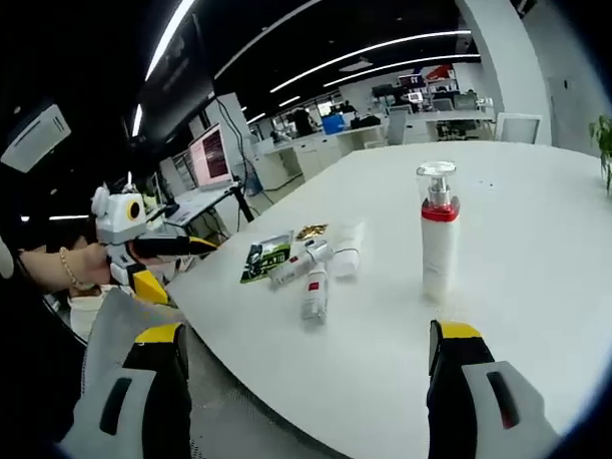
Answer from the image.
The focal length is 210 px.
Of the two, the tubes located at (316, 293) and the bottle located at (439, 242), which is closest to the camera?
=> The bottle
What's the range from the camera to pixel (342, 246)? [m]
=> Approximately 0.358 m
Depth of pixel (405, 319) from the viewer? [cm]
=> Approximately 22.3 cm
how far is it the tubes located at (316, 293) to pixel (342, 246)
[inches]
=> Approximately 4.2 in
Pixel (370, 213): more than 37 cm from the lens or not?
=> Yes
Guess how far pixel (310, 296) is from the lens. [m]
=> Approximately 0.284 m
